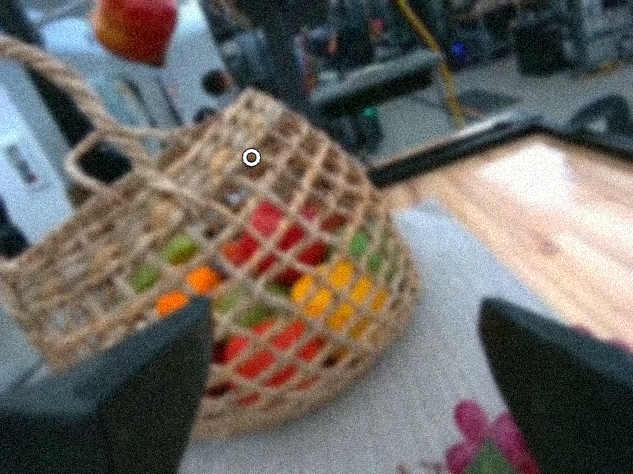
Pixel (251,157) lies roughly 187 mm from the fingertips.
